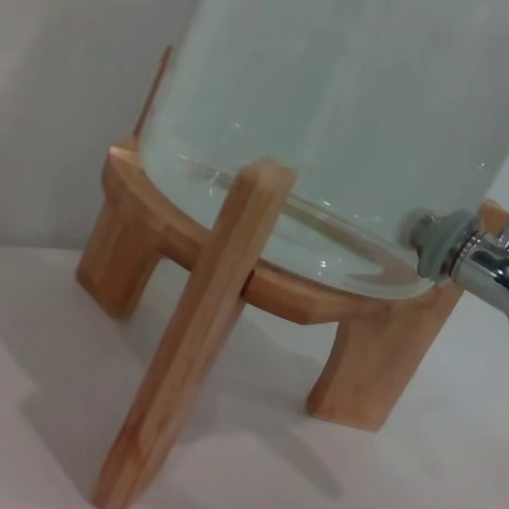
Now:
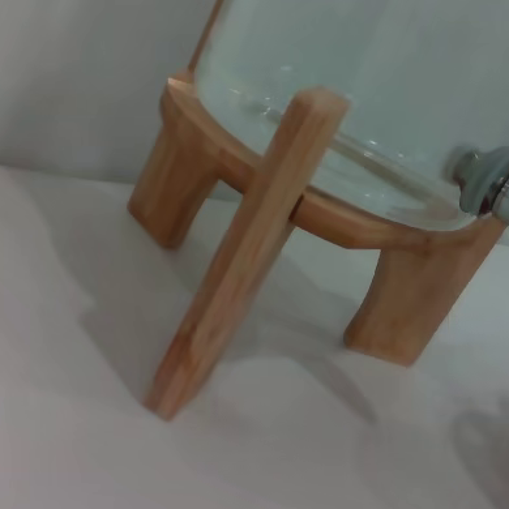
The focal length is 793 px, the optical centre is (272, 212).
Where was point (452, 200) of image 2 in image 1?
[410, 263]
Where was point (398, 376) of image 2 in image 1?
[364, 444]
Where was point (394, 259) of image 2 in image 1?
[353, 328]
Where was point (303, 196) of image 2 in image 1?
[254, 271]
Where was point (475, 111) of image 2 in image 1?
[429, 174]
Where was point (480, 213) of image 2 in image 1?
[439, 278]
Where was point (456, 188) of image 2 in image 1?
[413, 253]
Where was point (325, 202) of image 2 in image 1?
[278, 277]
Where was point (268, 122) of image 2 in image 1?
[217, 187]
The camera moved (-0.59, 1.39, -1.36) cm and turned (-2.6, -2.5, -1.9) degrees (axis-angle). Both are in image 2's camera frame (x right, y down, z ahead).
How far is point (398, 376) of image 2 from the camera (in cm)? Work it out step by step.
Same point in image 1: (364, 444)
Lens distortion: small
Without the rotation = (364, 444) rotated by (2.6, 2.5, 1.9) degrees = (391, 410)
Shift in y = 410 - 376 = 34 px
Pixels from centre = 410 - 212 = 198 px
Depth = (focal length * move down - pixels from centre * move ahead) / shift = (793 * 1.39 - 198 * (-1.36)) / 34 = (1102.27 - (-269.28)) / 34 = 1371.55 / 34 = 40.3 cm
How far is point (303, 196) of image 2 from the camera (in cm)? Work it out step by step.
Same point in image 1: (254, 271)
Lens distortion: small
Without the rotation = (254, 271) rotated by (2.6, 2.5, 1.9) degrees = (287, 235)
Shift in y = 235 - 196 = 39 px
Pixels from centre = 235 - 212 = 23 px
Depth = (focal length * move down - pixels from centre * move ahead) / shift = (793 * 1.39 - 23 * (-1.36)) / 39 = (1102.27 - (-31.28)) / 39 = 1133.55 / 39 = 29.1 cm
